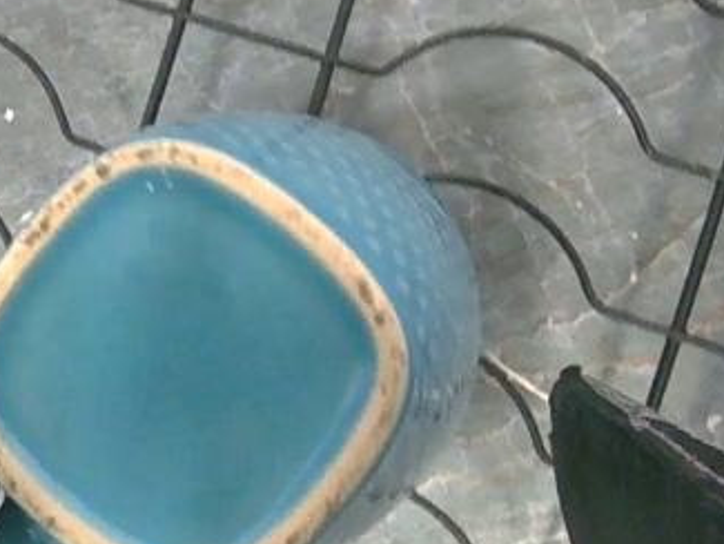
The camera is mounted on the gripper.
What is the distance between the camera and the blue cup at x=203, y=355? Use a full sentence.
From the lens, the blue cup at x=203, y=355 is about 11.5 centimeters away.
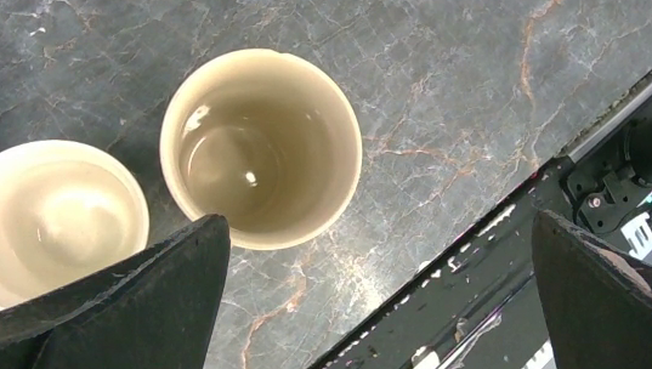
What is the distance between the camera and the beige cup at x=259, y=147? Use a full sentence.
From the lens, the beige cup at x=259, y=147 is about 37.7 centimeters away.
